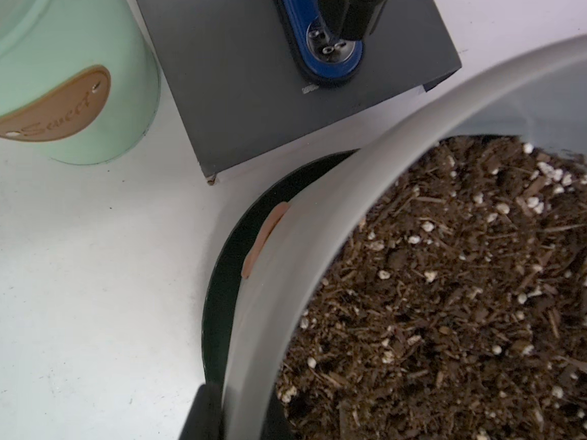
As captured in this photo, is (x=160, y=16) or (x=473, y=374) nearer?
(x=473, y=374)

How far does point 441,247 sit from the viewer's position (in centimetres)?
15.2

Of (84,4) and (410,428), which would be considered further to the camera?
(410,428)

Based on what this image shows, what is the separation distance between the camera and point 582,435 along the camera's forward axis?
158 millimetres

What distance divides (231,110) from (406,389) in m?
0.16

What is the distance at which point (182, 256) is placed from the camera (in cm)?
22.8

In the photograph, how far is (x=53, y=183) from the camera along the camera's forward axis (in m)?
0.21

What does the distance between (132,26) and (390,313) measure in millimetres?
183

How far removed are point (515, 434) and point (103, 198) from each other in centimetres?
24.5

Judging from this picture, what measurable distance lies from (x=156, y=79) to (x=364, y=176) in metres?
0.20

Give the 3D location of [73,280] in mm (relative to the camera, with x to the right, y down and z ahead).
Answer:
(-150, 39, 215)

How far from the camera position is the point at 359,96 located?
0.698 ft

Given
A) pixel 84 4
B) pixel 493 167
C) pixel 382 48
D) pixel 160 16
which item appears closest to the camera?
pixel 84 4

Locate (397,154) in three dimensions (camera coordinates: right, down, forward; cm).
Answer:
(2.0, -1.3, 7.4)

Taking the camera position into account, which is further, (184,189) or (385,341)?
(184,189)

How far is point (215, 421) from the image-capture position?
7.7 cm

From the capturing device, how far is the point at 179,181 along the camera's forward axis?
22.9 cm

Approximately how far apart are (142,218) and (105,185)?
0.110ft

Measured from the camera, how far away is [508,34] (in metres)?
0.28

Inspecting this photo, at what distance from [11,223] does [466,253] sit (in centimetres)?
26.8

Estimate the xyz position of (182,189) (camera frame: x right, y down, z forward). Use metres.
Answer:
(-0.078, -0.020, 0.229)

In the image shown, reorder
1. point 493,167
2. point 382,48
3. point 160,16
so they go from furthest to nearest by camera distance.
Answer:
point 382,48, point 160,16, point 493,167

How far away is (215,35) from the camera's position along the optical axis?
19.6 cm
